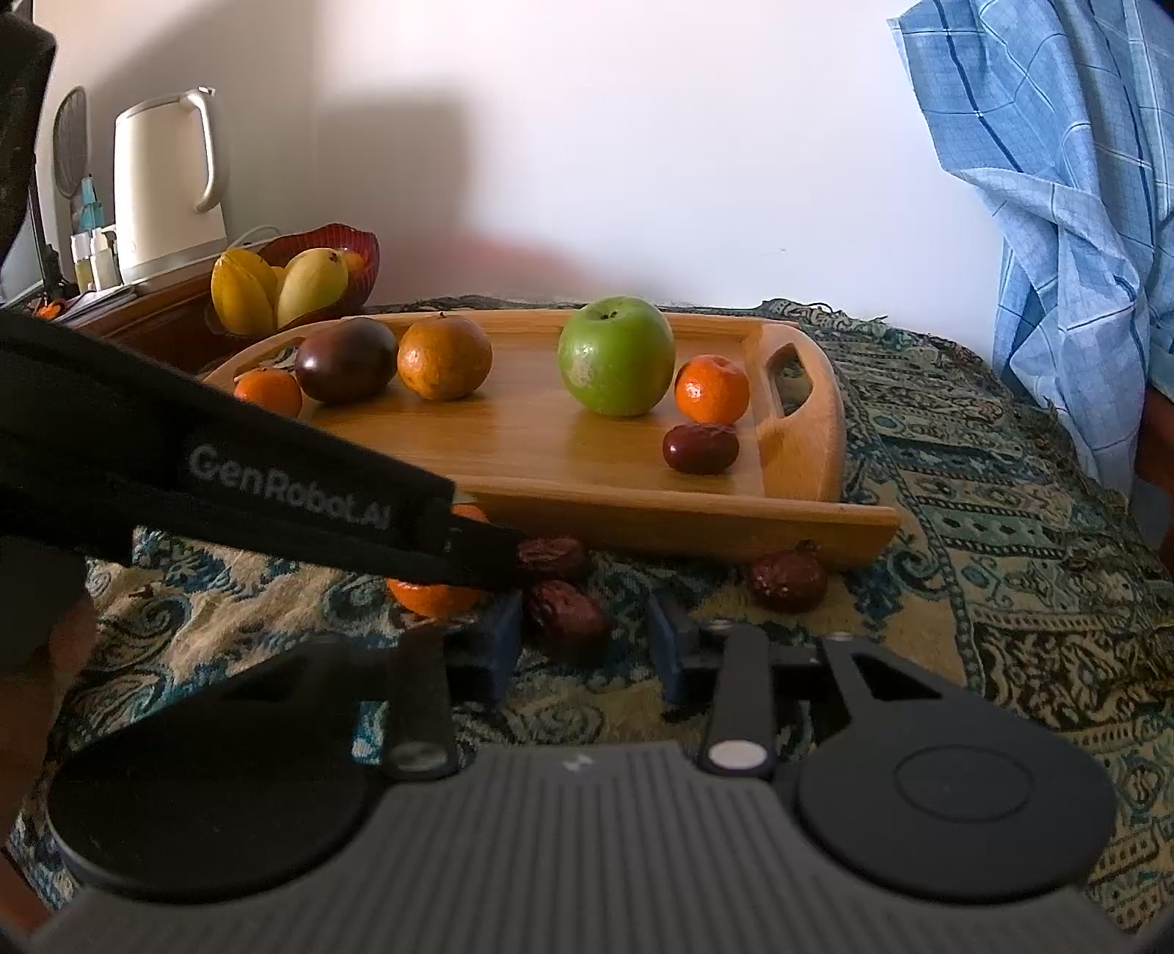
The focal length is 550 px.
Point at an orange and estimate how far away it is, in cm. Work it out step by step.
Position in the image: (711, 389)
Edge pixels: (673, 389), (748, 389)
Span in pixels = 748 - 673 = 75 px
Real span: about 3.6 cm
Depth = focal length * real span / span in pixels = 550 * 3.6 / 75 = 26.4 cm
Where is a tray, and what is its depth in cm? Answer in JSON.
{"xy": [674, 511], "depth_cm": 17.5}
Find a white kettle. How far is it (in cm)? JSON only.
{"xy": [169, 164], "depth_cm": 45.6}
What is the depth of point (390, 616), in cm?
17.3
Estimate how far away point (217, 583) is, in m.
0.188
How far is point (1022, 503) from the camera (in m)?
0.212
